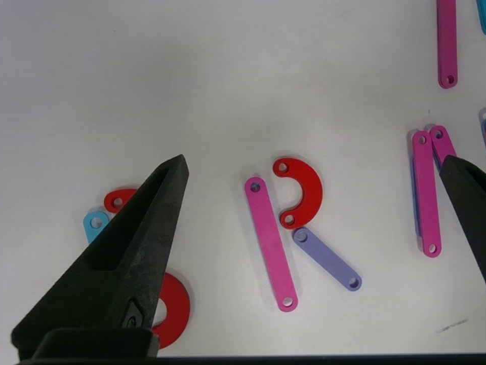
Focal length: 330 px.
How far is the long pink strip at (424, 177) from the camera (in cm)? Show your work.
Actual size ≈ 13.0 cm
Edges: (420, 131), (431, 257)
Size in pixels = sqrt((431 - 420)^2 + (257 - 131)^2) = 126 px
Distance = focal length * actual size / size in pixels = 330 * 13.0 / 126 = 34.0 cm
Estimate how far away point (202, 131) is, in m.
0.306
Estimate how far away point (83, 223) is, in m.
0.280
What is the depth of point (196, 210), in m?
0.304
